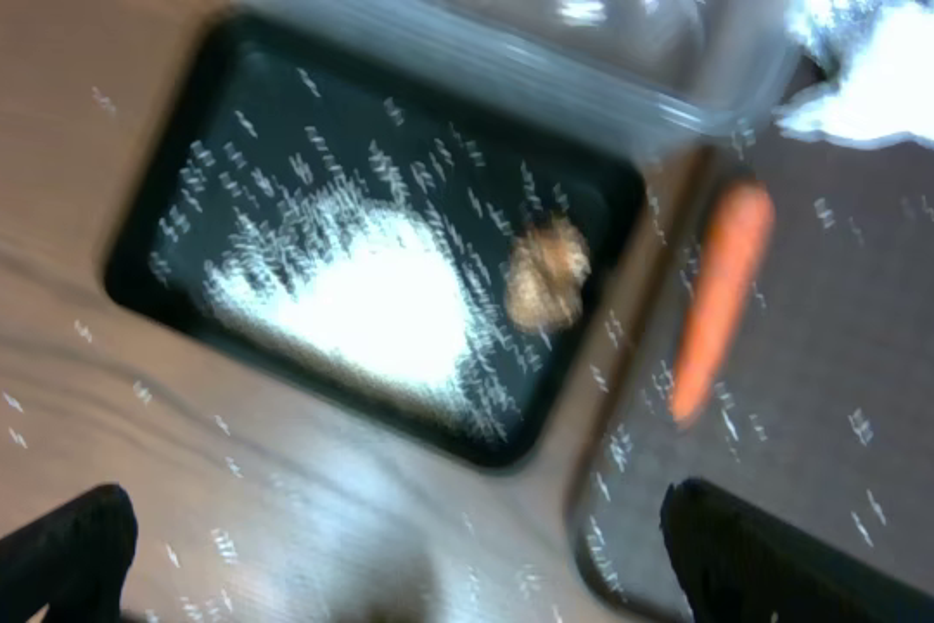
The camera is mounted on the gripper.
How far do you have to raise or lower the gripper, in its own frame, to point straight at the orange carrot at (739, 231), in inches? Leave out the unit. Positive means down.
0.9
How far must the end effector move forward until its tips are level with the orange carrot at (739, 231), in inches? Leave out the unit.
8.8
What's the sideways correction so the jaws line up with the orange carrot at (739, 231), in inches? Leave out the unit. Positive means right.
7.3
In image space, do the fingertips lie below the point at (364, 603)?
no
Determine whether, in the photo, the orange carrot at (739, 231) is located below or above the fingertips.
above
